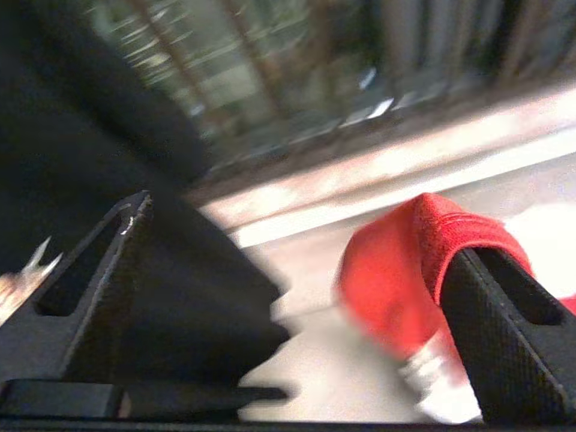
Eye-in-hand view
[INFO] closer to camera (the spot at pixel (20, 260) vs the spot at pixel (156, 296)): spot at pixel (20, 260)
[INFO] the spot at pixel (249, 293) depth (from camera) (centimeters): 58.9
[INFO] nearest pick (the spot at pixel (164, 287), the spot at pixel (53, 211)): spot at pixel (53, 211)
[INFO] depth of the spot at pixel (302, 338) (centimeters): 122.6
